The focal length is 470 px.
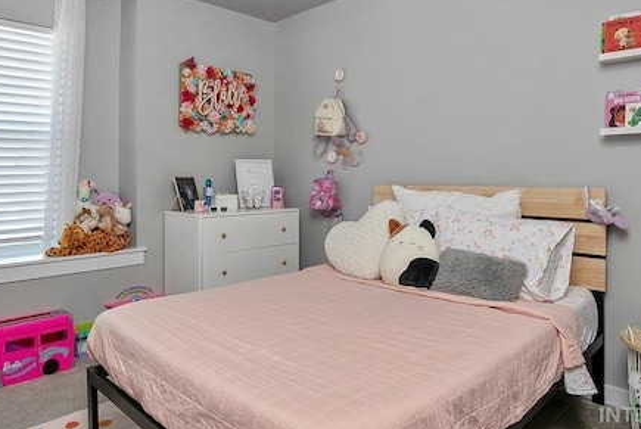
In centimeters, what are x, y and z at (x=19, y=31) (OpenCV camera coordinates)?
(-199, -121, 301)

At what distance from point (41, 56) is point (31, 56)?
6 cm

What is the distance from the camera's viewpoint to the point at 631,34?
223 cm

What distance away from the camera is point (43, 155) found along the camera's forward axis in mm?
3171

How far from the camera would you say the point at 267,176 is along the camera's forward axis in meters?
3.98

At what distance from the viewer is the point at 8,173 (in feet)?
9.98

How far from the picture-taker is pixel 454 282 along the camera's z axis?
233 centimetres

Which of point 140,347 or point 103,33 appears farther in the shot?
point 103,33

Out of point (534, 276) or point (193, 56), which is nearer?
point (534, 276)

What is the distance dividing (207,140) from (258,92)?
27.9 inches

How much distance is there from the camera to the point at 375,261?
2.68 m

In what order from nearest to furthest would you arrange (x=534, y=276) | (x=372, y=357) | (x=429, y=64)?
(x=372, y=357) < (x=534, y=276) < (x=429, y=64)

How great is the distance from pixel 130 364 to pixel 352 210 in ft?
7.12

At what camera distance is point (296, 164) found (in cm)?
403

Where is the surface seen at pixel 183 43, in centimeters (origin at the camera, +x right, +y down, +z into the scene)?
(-105, -131, 352)

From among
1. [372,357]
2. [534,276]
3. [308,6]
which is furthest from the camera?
[308,6]

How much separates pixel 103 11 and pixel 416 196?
8.65ft

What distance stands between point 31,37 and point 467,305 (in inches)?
126

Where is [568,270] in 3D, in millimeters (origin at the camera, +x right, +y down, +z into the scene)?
(1189, 264, 2329)

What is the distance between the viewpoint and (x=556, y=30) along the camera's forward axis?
2.50 metres

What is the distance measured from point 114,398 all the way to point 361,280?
1367 mm

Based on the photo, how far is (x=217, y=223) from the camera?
130 inches

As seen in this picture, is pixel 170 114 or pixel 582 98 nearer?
pixel 582 98
